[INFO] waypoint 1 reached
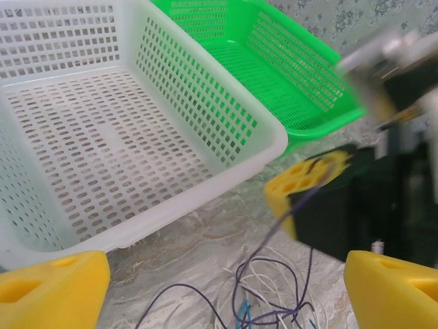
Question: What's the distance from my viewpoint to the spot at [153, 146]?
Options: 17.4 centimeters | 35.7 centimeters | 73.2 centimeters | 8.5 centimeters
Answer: 35.7 centimeters

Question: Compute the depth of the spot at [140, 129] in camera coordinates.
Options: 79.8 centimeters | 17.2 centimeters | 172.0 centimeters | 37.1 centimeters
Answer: 37.1 centimeters

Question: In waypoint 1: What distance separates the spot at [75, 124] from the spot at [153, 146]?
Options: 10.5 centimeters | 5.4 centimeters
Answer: 10.5 centimeters

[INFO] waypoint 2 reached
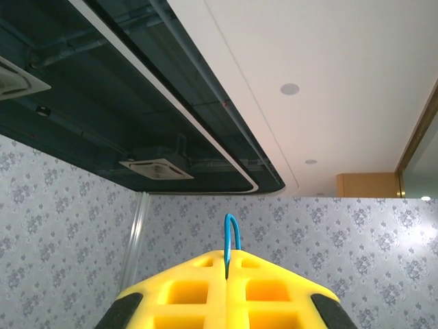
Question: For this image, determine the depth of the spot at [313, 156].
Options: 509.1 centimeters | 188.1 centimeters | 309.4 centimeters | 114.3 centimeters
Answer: 309.4 centimeters

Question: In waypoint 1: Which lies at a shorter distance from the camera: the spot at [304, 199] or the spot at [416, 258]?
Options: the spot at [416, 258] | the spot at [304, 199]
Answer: the spot at [416, 258]

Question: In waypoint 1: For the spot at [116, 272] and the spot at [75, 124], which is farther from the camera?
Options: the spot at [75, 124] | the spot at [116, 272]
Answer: the spot at [75, 124]

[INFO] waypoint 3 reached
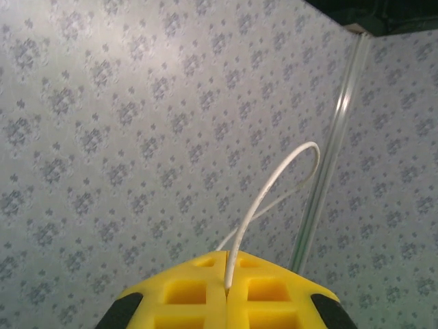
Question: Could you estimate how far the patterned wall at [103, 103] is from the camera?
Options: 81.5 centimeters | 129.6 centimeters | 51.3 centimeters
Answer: 51.3 centimeters

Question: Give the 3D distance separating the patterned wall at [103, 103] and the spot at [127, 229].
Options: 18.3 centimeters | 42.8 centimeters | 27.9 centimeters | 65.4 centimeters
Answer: 27.9 centimeters

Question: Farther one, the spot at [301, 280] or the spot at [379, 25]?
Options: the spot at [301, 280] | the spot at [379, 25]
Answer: the spot at [379, 25]

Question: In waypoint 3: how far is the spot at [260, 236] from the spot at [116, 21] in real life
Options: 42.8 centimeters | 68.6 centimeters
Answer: 68.6 centimeters

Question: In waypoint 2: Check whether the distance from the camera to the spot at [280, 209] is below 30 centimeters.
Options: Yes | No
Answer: No

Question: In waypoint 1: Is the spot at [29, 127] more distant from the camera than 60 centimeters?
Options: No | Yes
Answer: No

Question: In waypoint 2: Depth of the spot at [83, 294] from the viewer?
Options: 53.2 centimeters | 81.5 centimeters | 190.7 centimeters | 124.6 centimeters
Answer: 81.5 centimeters

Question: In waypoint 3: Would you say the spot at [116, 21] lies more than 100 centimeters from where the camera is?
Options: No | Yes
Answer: No

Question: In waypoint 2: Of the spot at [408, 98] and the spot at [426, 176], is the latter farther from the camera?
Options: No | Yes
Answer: Yes

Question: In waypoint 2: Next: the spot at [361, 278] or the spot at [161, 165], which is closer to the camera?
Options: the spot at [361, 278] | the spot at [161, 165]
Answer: the spot at [361, 278]

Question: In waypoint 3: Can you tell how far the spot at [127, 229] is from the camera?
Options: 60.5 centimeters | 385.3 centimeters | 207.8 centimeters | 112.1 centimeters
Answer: 60.5 centimeters

